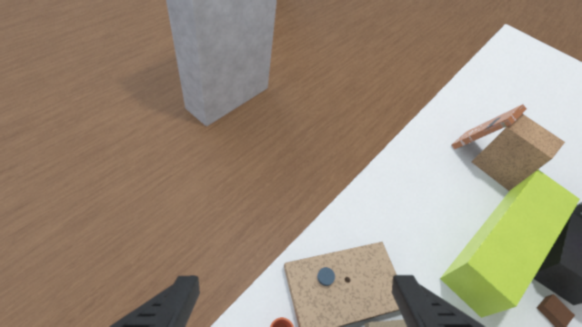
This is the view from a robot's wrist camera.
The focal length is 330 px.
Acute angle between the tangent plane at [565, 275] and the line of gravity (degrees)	0
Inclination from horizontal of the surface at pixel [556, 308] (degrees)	0
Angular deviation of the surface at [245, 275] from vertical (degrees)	90
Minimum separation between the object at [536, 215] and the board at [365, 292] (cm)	7.0
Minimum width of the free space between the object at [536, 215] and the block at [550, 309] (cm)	5.0
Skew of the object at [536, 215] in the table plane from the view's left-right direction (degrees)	42
